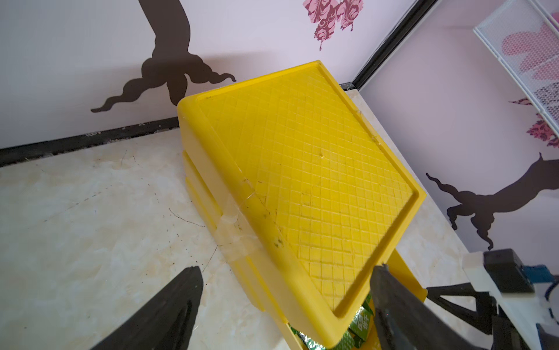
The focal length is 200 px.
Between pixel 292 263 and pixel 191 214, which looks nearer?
pixel 292 263

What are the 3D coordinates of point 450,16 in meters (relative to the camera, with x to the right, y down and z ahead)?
(0.449, -0.375, 0.517)

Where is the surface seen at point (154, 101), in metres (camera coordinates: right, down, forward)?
(-0.235, -0.113, 0.359)

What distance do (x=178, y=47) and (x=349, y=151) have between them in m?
0.31

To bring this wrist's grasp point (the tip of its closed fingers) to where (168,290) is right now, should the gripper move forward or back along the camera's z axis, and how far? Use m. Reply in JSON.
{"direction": "back", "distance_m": 0.019}

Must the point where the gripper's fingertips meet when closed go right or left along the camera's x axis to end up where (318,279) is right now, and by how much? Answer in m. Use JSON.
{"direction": "right", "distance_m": 0.026}

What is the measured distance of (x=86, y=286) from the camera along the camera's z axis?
0.815 ft

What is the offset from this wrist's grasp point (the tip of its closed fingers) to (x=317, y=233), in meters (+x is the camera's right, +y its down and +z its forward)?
(0.028, -0.002, 0.059)

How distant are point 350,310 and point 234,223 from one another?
0.360 ft

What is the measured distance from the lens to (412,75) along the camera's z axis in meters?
0.62

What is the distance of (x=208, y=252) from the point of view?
314 millimetres

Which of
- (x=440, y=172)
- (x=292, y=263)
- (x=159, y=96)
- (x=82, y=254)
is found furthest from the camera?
(x=440, y=172)

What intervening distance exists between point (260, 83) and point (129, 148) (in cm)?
27.8

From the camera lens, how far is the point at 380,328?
0.09m

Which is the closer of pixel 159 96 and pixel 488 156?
pixel 159 96

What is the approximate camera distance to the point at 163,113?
38.7 cm

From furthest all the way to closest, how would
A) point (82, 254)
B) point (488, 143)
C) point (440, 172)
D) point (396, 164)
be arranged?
point (440, 172), point (488, 143), point (82, 254), point (396, 164)

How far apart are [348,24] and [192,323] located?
0.59 m

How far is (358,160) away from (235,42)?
0.30m

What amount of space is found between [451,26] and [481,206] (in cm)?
47.8

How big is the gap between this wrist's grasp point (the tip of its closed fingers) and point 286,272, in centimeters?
4.3

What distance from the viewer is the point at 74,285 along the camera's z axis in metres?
0.24

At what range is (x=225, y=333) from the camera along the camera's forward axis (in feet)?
0.92

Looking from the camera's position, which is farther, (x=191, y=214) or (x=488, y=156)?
(x=488, y=156)

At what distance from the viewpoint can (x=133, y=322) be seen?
0.06m

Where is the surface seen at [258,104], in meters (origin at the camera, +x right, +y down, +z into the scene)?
(-0.022, -0.055, 0.182)

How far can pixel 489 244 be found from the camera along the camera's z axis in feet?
1.89
